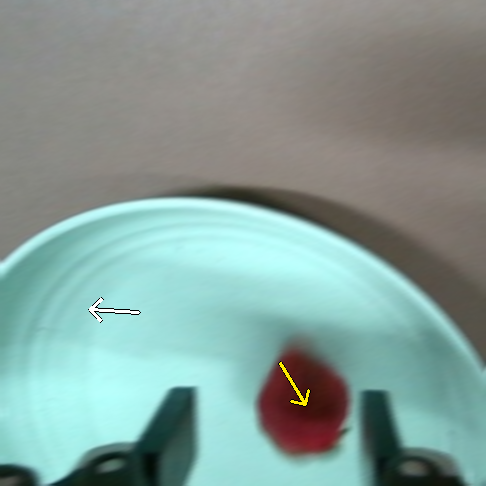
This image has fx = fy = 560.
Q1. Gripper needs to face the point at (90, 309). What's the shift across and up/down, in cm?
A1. 7 to the left / 3 up

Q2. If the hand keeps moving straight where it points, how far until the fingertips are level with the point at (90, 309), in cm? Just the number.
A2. 4

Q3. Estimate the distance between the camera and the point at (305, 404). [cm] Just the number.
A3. 16

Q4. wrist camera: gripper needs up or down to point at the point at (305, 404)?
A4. up

